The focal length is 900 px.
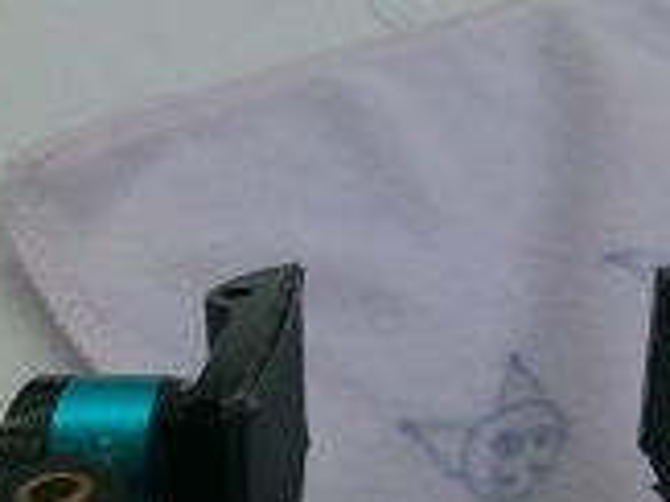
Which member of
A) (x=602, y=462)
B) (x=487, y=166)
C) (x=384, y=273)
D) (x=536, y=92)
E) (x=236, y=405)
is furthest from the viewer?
(x=536, y=92)

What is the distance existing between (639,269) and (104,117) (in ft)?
0.379

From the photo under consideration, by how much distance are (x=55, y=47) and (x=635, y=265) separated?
0.133 meters

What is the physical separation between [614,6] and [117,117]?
5.74 inches

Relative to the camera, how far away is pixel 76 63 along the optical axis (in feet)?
0.646

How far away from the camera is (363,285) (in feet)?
0.557

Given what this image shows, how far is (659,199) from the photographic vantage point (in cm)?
20.1

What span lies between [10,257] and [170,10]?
81 millimetres

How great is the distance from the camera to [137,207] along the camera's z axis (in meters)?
0.173

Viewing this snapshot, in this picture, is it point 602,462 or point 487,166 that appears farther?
point 487,166

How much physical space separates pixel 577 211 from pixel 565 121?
3.0 cm

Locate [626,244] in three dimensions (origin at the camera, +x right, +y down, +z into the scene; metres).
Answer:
(0.063, -0.001, 0.190)

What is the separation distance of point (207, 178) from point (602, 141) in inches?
3.74

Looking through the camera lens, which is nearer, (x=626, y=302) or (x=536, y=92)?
(x=626, y=302)

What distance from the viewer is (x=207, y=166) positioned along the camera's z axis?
0.602ft

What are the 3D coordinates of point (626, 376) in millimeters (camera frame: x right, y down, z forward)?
(56, 24, 166)

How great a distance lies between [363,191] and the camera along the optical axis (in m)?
0.187

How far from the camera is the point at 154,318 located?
0.515ft

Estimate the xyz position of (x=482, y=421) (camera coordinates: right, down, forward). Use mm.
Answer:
(26, 30, 154)

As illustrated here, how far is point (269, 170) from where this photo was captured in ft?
0.610

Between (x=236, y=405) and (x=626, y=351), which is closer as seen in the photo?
(x=236, y=405)

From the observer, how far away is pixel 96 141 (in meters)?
0.183

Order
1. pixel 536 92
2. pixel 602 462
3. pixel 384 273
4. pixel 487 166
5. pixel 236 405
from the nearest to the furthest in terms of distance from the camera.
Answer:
pixel 236 405 → pixel 602 462 → pixel 384 273 → pixel 487 166 → pixel 536 92
